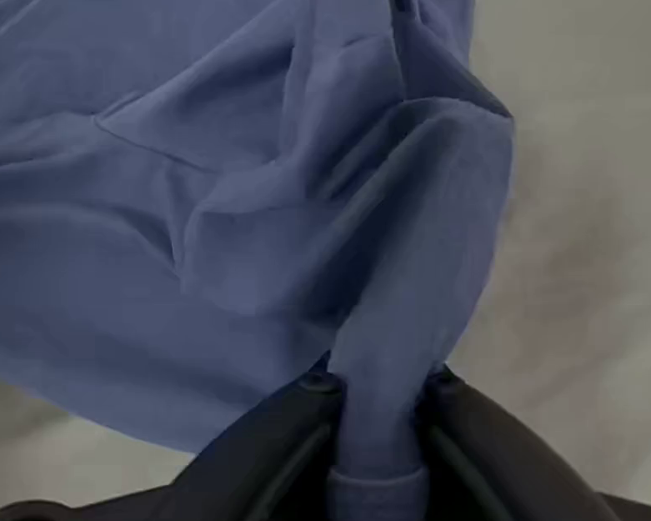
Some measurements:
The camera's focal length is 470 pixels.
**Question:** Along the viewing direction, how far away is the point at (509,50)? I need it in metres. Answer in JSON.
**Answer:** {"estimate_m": 0.22}

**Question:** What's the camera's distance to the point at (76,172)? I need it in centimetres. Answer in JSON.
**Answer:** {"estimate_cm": 25}

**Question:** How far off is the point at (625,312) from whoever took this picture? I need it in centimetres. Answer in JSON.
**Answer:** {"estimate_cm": 18}

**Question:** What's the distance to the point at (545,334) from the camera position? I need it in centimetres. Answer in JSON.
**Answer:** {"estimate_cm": 18}

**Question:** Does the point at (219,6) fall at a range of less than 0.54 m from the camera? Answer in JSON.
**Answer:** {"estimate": true}

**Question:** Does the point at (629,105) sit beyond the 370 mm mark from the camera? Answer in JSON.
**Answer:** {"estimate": false}

